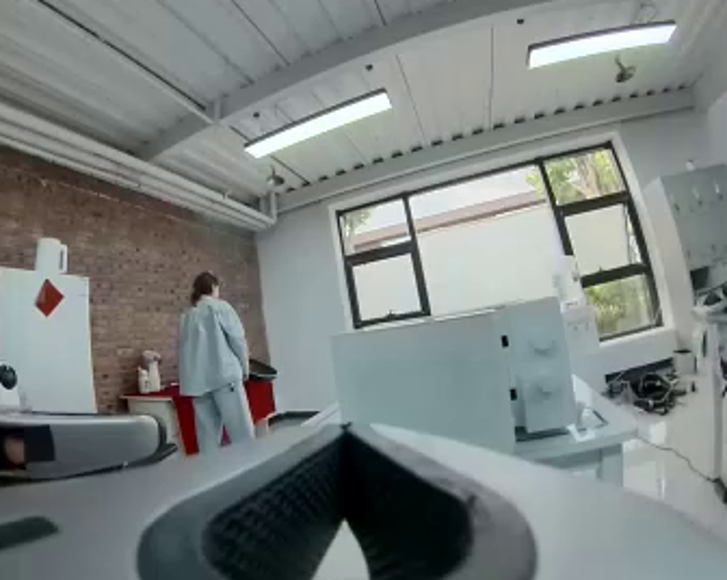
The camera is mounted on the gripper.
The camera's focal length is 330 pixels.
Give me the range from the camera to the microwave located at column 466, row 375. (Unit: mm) The camera is 541mm from the microwave located at column 466, row 375.
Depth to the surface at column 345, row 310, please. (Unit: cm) Approximately 387.7cm.
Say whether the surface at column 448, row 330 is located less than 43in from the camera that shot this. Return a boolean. True
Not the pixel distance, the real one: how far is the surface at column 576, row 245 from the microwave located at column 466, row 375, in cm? I get 364.0cm.
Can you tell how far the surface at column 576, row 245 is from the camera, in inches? About 131.6in.
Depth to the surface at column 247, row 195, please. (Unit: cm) Roughly 390.9cm.
